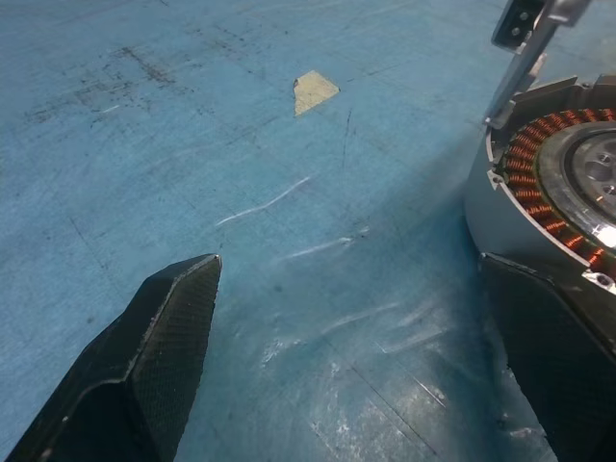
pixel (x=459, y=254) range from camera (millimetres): 122
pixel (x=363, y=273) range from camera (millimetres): 119
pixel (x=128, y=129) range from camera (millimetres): 171
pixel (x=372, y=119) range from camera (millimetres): 169
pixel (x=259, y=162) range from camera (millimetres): 155
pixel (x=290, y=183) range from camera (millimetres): 146
